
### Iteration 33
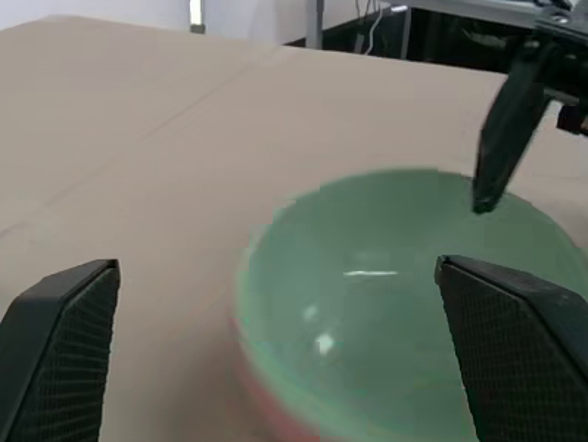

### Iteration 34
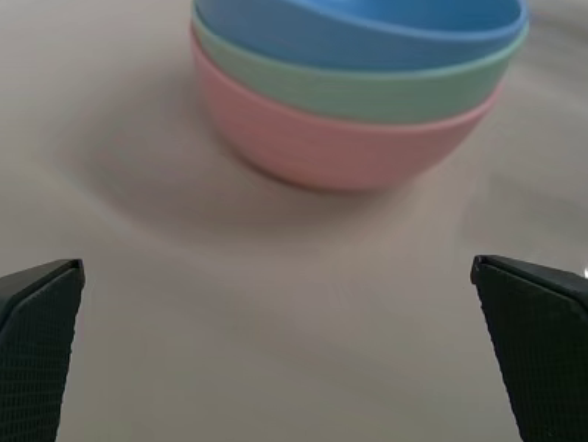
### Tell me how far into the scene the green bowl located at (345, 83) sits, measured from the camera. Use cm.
20.1

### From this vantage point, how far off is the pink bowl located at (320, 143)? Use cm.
22.0

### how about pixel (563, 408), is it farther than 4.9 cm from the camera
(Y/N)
Y

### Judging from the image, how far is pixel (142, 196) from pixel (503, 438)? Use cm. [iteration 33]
36.9

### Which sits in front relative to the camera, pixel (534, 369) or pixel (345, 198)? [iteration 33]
pixel (534, 369)

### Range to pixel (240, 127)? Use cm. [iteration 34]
23.3

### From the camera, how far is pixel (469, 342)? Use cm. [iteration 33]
9.4

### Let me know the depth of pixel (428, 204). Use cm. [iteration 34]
26.4

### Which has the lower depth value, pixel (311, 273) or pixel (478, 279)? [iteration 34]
pixel (478, 279)

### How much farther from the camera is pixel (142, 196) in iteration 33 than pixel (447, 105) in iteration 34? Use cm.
20.3

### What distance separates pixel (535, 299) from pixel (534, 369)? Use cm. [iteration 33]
0.9

